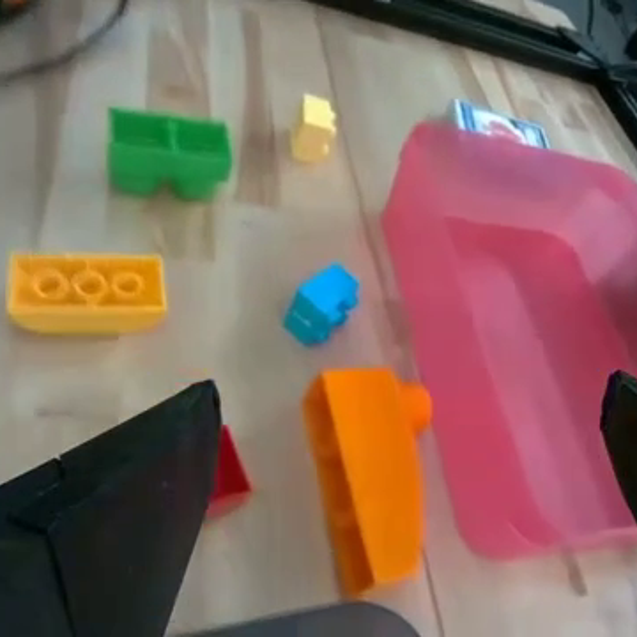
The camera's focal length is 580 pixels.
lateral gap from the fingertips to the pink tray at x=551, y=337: right: 110 mm
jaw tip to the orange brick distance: 144 mm
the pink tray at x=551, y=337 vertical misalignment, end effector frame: down: 95 mm
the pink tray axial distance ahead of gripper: 257 mm
